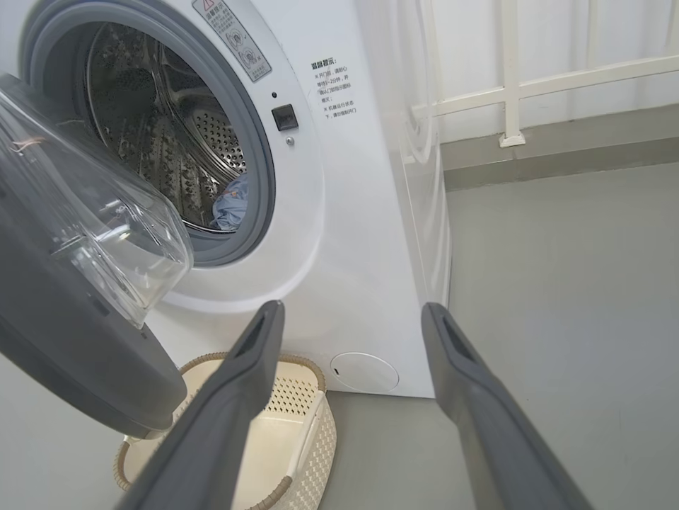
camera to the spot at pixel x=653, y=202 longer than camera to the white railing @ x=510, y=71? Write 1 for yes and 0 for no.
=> 0
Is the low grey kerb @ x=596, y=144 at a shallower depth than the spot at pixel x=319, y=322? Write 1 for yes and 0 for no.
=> 0
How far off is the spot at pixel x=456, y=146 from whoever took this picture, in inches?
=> approximately 44.3 in
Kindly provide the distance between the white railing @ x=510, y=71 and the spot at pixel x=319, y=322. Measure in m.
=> approximately 0.878 m
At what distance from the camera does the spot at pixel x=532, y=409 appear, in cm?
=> approximately 47.5 cm
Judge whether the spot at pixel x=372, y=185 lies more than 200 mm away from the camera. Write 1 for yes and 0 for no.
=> 1
